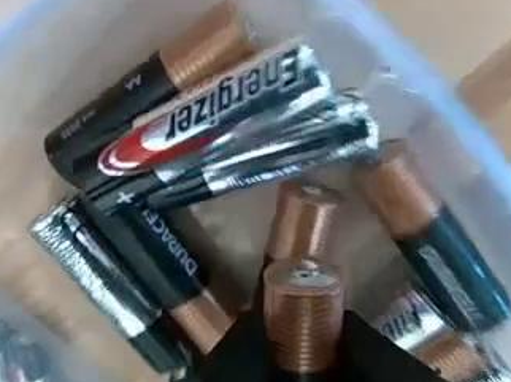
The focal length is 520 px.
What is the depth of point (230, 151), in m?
0.109
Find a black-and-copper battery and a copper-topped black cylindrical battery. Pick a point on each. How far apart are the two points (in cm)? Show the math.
Black-and-copper battery: at (302, 279), depth ~ 8.9 cm
Copper-topped black cylindrical battery: at (210, 46), depth ~ 10.6 cm
Offset across the image ~ 5.0 cm
Depth offset = 10.6 - 8.9 = 1.7 cm
Straight-line distance = sqrt(offset across the image**2 + depth offset**2) = sqrt(5.0**2 + 1.7**2) = 5.3 cm
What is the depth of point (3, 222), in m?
0.148
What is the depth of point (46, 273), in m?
0.151
